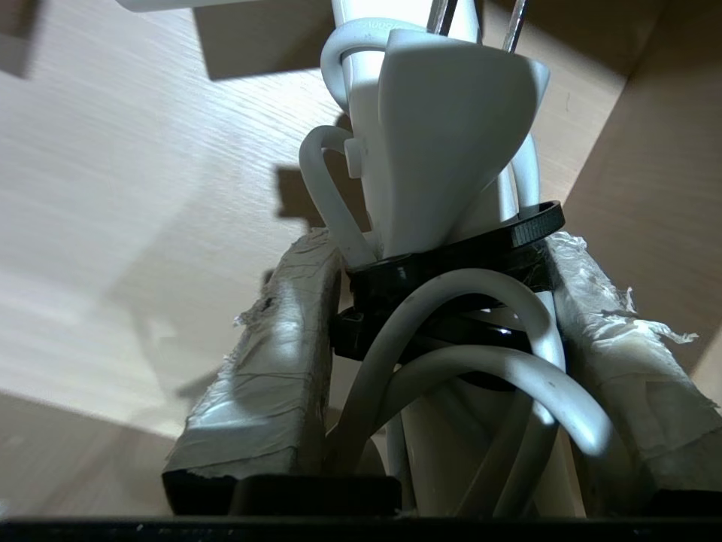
the depth at pixel column 122, row 135 (cm)? Return JSON.
Answer:
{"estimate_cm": 19.7}
If you measured straight from pixel column 68, row 260 to pixel column 16, row 172 with a ruler, what would you get (cm)? Return JSON.
Answer:
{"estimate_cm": 3.8}
Is the camera more than 12 centimetres away from pixel column 102, row 123? Return JSON.
Answer:
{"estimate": true}
How far into the scene is pixel column 16, row 172, counting from the camera (cm)? Return JSON.
Answer:
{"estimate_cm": 19.8}
What's the range from the camera to pixel column 89, row 116 (cm)? Return JSON.
Answer:
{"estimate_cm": 19.4}
How far back from the lens is pixel column 68, row 260 (cm)? Return JSON.
Answer:
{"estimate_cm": 20.7}
